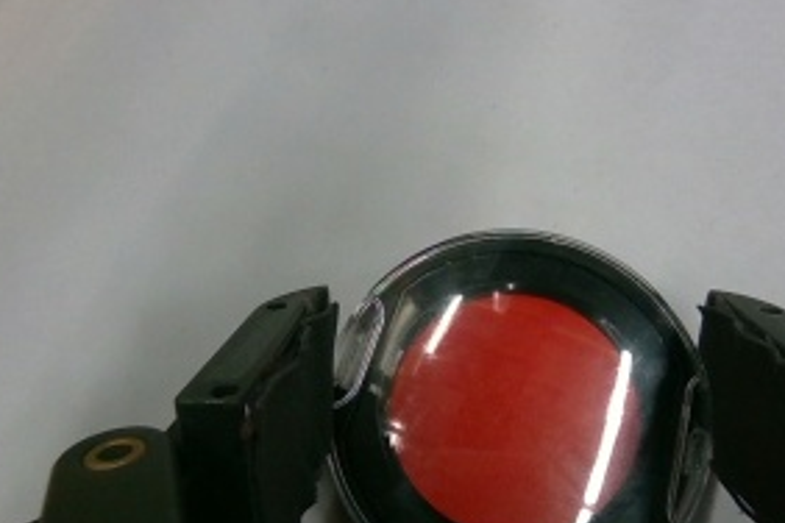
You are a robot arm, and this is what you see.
From this photo, how wide is the red disc seen at (513, 407)? A rough figure will do. Answer: 4 cm
Depth of the red disc seen at (513, 407) from the viewer? A rough figure will do. Answer: 9 cm
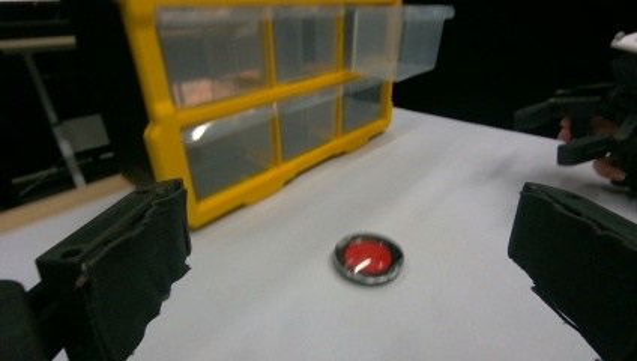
From this photo, how wide is the round black-rimmed red disc seen at (368, 256)? A rough figure will do. Answer: 6 cm
Depth of the round black-rimmed red disc seen at (368, 256) from the viewer? A rough figure will do. Answer: 29 cm
